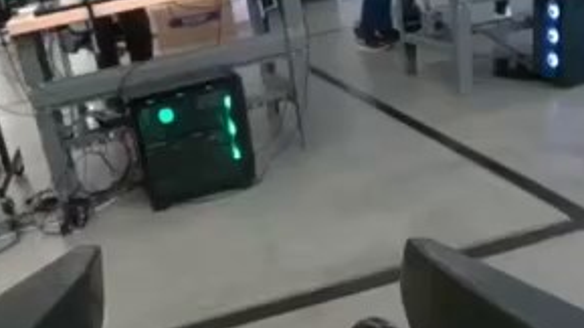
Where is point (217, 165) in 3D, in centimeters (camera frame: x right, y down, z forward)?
(-31.6, 0.4, 269.8)

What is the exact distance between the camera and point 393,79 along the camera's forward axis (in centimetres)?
378.9

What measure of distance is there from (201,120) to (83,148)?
64.7 cm

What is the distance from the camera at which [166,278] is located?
6.963 ft

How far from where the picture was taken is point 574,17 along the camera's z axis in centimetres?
311.3

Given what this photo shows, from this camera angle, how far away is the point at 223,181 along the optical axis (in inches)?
107.08

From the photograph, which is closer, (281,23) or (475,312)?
(475,312)

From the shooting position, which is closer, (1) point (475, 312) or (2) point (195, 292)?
(1) point (475, 312)

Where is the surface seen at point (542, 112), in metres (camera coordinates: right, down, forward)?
(1.066, -0.225, 3.031)

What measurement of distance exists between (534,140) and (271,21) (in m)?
1.21

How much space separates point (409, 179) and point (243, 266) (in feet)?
2.61

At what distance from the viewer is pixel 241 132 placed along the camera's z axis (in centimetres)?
270.3

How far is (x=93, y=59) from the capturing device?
2910 mm

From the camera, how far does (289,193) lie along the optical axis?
8.571 ft

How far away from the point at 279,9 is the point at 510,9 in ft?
4.43

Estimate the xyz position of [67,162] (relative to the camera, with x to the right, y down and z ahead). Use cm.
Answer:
(-94.6, -0.4, 265.4)

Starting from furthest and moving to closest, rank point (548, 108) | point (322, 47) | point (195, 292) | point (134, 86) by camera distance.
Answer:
point (322, 47), point (548, 108), point (134, 86), point (195, 292)

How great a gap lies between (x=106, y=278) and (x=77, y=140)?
0.77m

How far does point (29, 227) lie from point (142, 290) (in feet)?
2.70

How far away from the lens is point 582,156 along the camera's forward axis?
2570 millimetres

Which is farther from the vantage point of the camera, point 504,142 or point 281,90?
point 281,90

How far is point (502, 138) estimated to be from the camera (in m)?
2.83

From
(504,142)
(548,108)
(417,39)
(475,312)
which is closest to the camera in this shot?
(475,312)
